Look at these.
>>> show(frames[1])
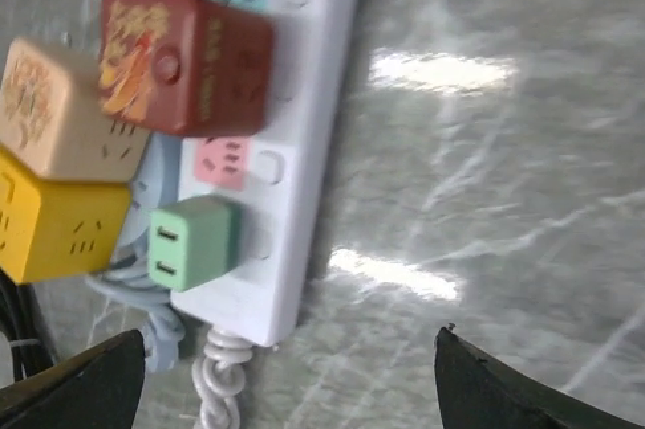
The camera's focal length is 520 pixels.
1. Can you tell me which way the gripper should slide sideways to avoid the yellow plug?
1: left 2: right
2
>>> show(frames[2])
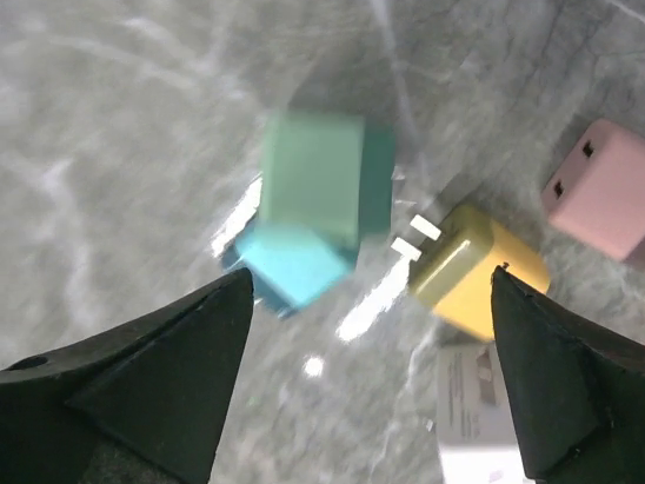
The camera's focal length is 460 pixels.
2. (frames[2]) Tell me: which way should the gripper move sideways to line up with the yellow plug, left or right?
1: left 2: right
2
